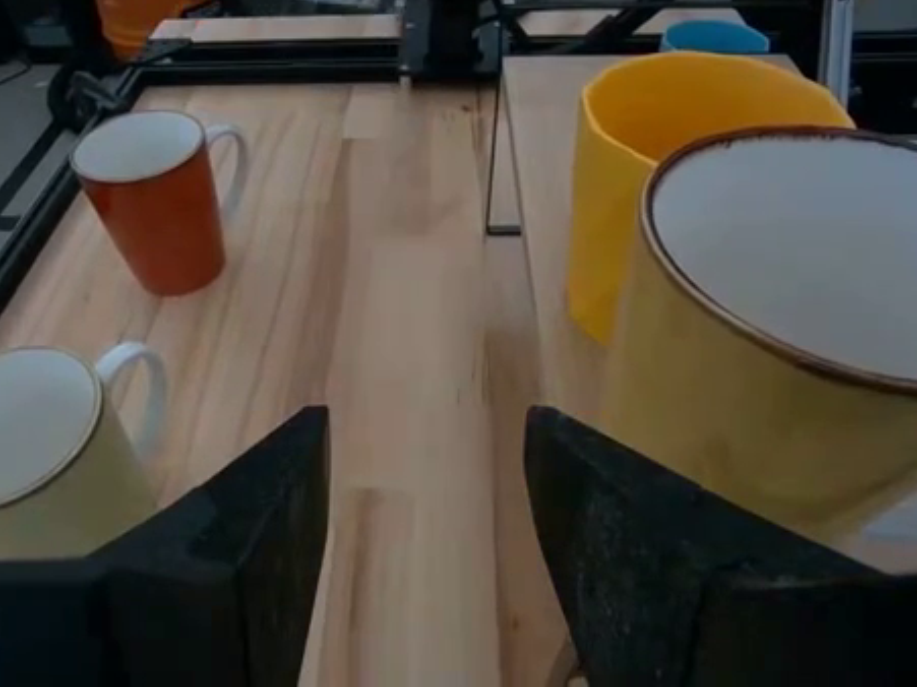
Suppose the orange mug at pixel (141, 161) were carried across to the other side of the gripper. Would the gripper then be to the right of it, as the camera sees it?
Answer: no
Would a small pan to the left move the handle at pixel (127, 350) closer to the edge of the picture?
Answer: no
